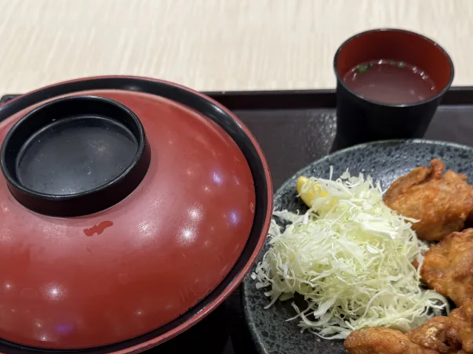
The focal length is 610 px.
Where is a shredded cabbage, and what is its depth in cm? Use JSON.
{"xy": [347, 261], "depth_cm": 39.4}
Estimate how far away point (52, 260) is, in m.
0.279
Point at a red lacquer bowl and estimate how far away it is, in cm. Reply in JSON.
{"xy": [85, 222], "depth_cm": 28.1}
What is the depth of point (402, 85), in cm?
45.9
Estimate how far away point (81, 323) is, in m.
0.283
